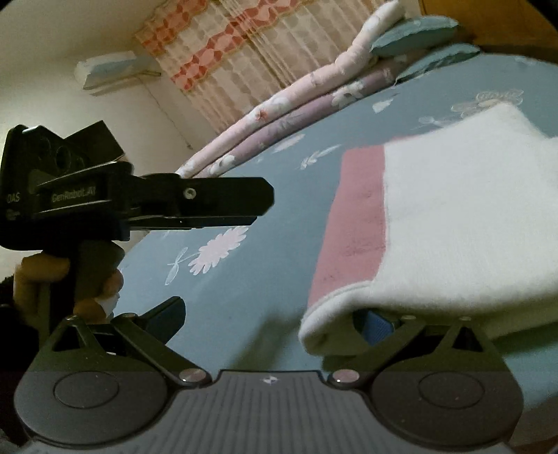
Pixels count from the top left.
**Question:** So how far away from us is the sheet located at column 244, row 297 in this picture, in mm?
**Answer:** 297 millimetres

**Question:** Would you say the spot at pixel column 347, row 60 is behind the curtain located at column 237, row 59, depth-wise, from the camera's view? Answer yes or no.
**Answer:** no

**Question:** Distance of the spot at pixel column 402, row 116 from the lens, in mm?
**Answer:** 468 millimetres

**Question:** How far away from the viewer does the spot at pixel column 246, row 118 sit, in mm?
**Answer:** 1237 millimetres

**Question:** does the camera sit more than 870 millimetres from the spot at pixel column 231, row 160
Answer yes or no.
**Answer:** yes

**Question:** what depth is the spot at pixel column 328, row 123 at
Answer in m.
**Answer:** 0.853 metres

